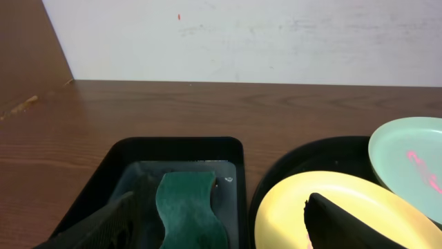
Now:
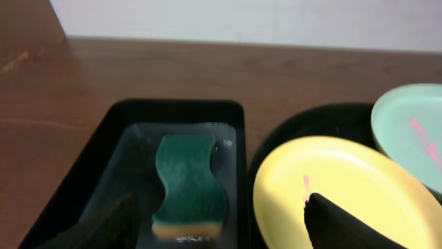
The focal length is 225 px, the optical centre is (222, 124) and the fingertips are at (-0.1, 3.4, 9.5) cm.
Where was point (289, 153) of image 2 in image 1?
[289, 188]
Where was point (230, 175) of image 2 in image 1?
[231, 212]
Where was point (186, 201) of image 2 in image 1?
[186, 241]
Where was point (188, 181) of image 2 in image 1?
[188, 219]
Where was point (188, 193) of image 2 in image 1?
[188, 232]
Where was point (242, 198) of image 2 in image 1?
[244, 238]
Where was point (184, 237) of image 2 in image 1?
out of view
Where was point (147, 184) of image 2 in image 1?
[147, 222]
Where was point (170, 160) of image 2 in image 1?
[170, 197]
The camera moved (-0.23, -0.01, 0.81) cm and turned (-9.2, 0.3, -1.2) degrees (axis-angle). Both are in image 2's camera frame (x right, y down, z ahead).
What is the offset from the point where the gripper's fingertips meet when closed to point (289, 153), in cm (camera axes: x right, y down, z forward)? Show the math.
Same point in image 1: (289, 188)
Lens distortion: small
With the camera's turn undone = (289, 188) rotated by (9.2, -0.3, 1.2) degrees = (285, 152)
Disparity in x = 285 - 289 = -4 px, too small to triangulate
Depth ≈ 27.7 cm
Right of the camera = (x - centre x) · depth / focal length = (289 - 222) · 27.7 / 225 = 8.2 cm
Down from the camera = (y - centre y) · depth / focal length = (153 - 124) · 27.7 / 225 = 3.6 cm
Offset = (right, down, depth) - fingertips = (8.2, 3.6, 27.7) - (-0.1, 3.4, 9.5) = (8.3, 0.2, 18.2) cm
If I closed now, would that point be between the fingertips? no
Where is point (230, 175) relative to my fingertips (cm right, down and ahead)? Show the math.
Same point in image 1: (231, 212)
Lens distortion: small
With the camera's turn undone = (231, 212) rotated by (9.2, -0.3, 1.2) degrees = (228, 173)
Disparity in x = 228 - 230 = -2 px, too small to triangulate
Depth ≈ 27.3 cm
Right of the camera = (x - centre x) · depth / focal length = (230 - 222) · 27.3 / 225 = 1.0 cm
Down from the camera = (y - centre y) · depth / focal length = (175 - 124) · 27.3 / 225 = 6.2 cm
Offset = (right, down, depth) - fingertips = (1.0, 6.2, 27.3) - (-0.1, 3.4, 9.5) = (1.1, 2.8, 17.8) cm
If I closed now, would that point be between the fingertips? no
